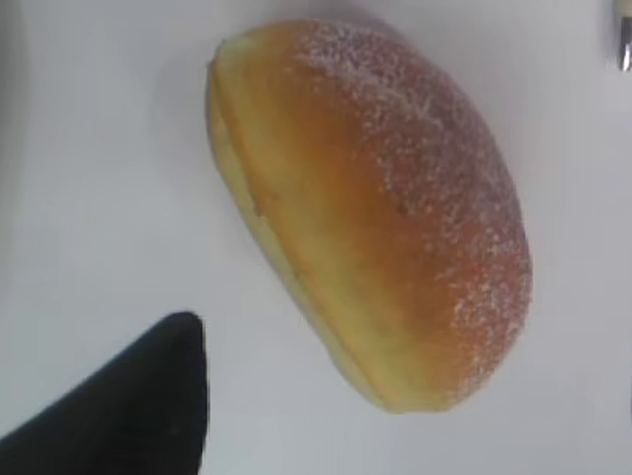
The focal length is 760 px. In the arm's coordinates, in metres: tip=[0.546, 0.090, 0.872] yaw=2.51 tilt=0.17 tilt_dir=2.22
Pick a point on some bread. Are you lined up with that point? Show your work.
Bread: at (365, 172)
Going straight down, the gripper lands at: (386, 229)
Gap right in the picture: about -0.004 m
Gap up in the picture: about 0.012 m
Picture right, in the arm's axes = (cos(yaw), sin(yaw)) = (cos(2.51), sin(2.51)) = (-0.807, 0.590)
Picture up, in the arm's axes = (-sin(yaw), cos(yaw)) = (-0.590, -0.807)
Move = gap right * picture right + gap up * picture up = -0.004 * (-0.807, 0.590) + 0.012 * (-0.590, -0.807) = (-0.004, -0.012) m
Goal = tip + move = (0.546, 0.090) + (-0.004, -0.012) = (0.542, 0.078) m
Length of the move = sqrt((-0.004)^2 + (-0.012)^2) = 0.013 m
Lined up (within 0.02 m)? 0.013 < 0.02, so yes
